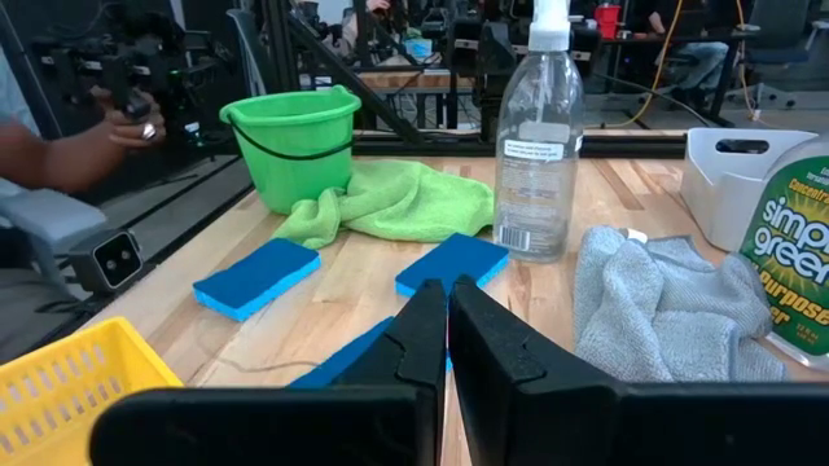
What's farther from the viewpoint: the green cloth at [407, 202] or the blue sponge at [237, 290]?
the green cloth
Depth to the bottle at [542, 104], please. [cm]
35.6 cm
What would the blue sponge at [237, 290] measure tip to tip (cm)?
10.7 cm
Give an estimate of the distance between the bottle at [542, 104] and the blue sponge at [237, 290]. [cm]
31.1 cm
